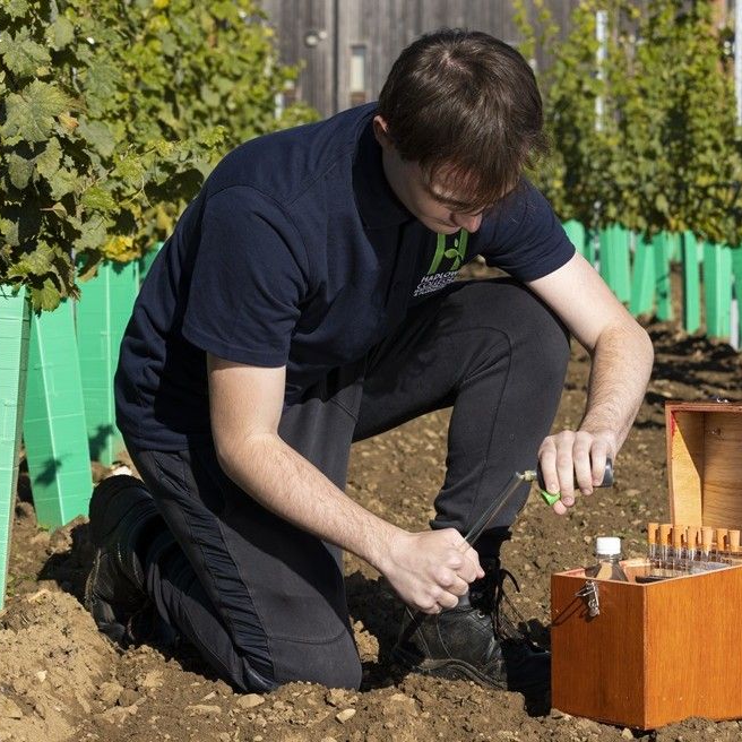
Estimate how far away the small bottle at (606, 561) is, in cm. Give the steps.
Edge pixels: (606, 536), (606, 580)
Physical size ≈ 8.7 cm
Size in pixels = 580 - 536 = 44 px
Focal length ≈ 1500 px
Depth = focal length × physical size / size in pixels = 1500 × 8.7 / 44 = 296.6 cm
